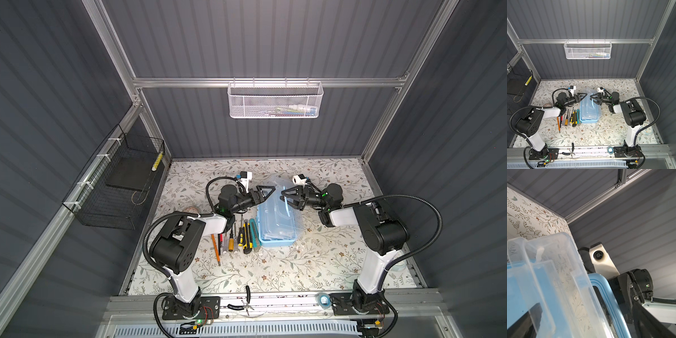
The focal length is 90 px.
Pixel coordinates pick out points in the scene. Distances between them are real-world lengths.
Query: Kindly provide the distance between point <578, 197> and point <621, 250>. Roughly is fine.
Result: 43 cm
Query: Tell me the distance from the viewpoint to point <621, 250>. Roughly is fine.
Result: 67 cm
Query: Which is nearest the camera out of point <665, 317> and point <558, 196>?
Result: point <665, 317>
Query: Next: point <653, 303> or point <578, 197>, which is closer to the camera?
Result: point <653, 303>
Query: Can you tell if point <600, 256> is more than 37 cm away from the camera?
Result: no
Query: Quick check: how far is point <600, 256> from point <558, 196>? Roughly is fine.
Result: 47 cm
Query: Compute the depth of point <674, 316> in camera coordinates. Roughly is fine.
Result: 27 cm
